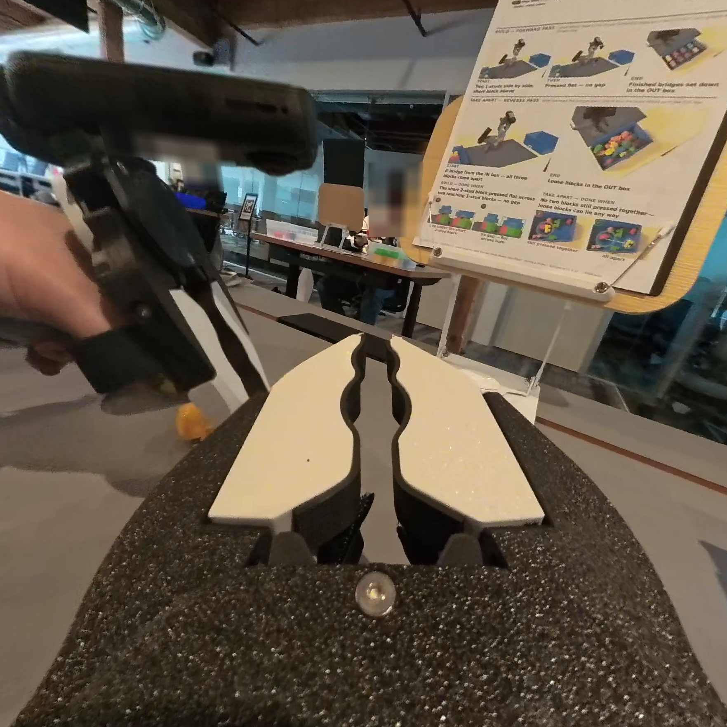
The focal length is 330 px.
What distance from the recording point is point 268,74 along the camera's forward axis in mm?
4480

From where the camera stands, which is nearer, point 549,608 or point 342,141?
point 549,608

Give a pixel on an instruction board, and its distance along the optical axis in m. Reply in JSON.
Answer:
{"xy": [580, 141], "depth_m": 0.378}

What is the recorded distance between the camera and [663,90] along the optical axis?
346 mm

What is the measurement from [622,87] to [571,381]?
10.589 feet

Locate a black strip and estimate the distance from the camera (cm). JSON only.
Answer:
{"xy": [318, 325], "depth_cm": 61.3}

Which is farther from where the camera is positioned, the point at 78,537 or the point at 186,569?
the point at 78,537

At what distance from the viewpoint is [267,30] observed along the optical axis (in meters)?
4.38

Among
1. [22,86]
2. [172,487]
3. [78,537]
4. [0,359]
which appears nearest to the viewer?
[172,487]

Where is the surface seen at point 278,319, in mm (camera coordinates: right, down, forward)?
(-151, -79, 605)

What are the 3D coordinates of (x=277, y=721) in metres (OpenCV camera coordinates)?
(-0.010, 0.041, 0.038)

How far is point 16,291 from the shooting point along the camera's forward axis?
0.13 m

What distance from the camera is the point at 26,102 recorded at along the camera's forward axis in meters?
0.13

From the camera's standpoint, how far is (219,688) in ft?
0.13

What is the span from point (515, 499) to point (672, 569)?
0.856 feet

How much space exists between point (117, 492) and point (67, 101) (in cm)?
19.0

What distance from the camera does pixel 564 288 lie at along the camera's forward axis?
36.4cm

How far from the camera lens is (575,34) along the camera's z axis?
0.39 meters

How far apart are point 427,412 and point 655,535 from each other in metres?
0.29
